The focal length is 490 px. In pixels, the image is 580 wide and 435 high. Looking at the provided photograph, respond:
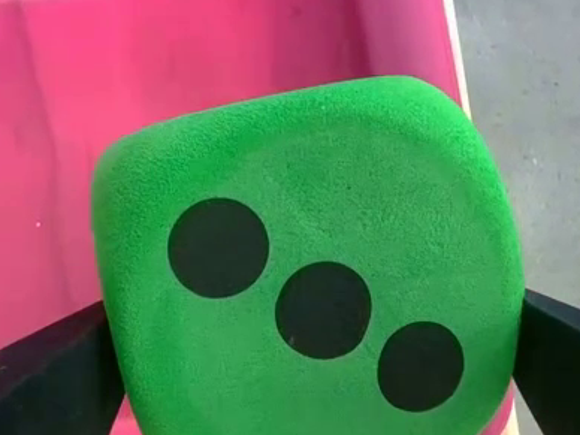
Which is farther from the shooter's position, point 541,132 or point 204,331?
point 541,132

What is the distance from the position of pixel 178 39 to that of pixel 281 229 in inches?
5.54

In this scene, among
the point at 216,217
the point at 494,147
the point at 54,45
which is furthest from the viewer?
the point at 494,147

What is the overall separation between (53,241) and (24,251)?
11mm

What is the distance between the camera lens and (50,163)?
0.616 feet

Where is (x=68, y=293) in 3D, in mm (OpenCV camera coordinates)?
(-85, 29, 185)

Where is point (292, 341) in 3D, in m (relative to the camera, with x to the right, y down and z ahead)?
(0.000, 0.022, 0.088)

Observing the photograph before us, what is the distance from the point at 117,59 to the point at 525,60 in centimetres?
114.0

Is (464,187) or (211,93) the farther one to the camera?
(211,93)

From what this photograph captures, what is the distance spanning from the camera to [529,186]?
1.098 meters

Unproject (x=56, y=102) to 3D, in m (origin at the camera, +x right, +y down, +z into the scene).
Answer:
(-0.091, -0.045, 0.190)

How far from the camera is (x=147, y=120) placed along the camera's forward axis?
0.194 metres

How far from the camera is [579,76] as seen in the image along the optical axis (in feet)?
3.725

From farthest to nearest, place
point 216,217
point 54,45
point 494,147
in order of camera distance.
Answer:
point 494,147, point 54,45, point 216,217

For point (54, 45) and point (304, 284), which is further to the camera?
point (54, 45)

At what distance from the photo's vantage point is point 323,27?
0.672 ft

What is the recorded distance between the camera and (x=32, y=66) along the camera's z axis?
0.189 m

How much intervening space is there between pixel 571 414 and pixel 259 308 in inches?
2.26

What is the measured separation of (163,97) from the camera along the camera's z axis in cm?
19.5

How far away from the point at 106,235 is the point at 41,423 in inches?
1.20

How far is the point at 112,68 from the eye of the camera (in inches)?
7.61

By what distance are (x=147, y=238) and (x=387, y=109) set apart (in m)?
0.046

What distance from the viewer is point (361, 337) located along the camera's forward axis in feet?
0.294
